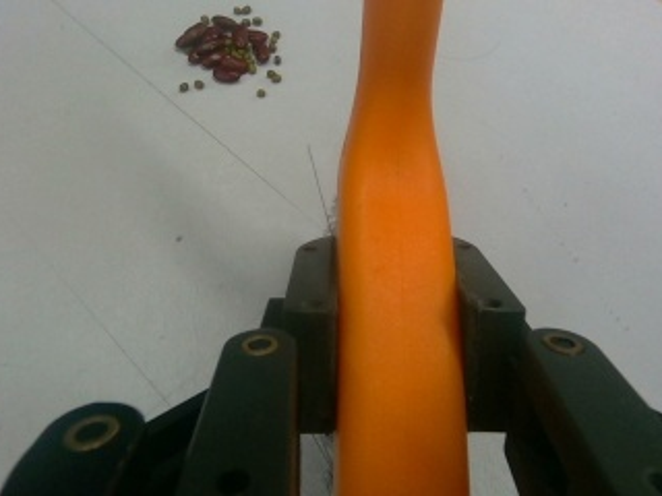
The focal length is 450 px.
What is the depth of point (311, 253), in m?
0.10
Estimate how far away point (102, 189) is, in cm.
20.4
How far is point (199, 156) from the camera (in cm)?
21.7
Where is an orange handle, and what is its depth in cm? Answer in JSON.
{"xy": [402, 451], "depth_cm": 7.1}
